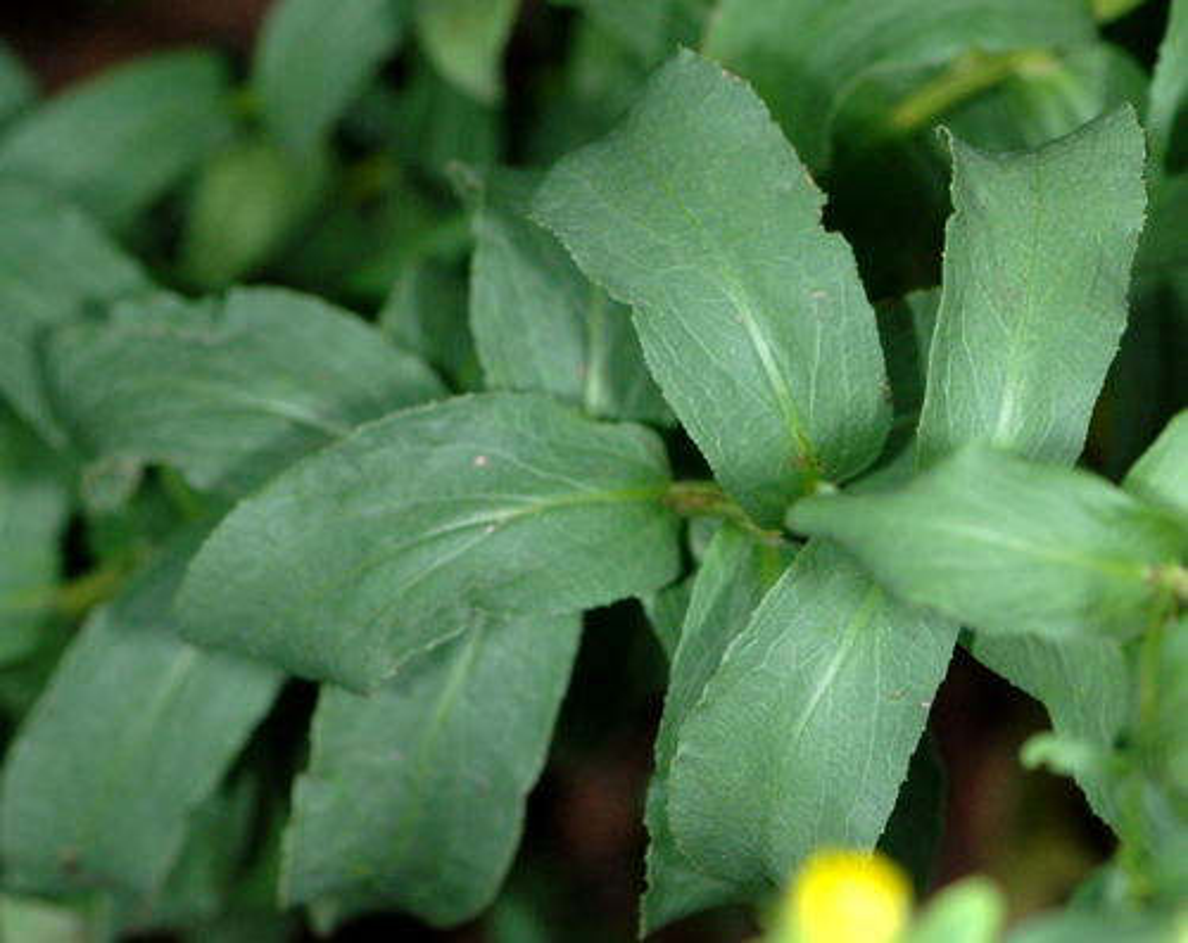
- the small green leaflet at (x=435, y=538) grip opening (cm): 2.3
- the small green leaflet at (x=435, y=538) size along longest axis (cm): 5.2
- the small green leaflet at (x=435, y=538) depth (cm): 23.1
